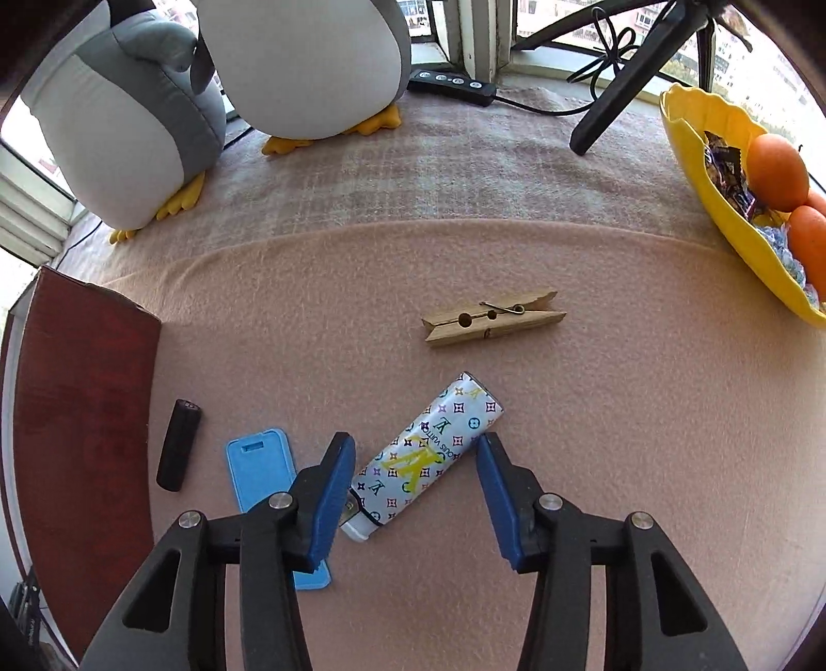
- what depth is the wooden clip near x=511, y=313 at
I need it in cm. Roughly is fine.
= 13
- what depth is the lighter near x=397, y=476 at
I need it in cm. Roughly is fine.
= 12
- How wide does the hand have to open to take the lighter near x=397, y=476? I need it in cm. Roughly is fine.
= 2
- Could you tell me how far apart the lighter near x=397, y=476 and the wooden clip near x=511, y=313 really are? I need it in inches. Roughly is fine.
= 3
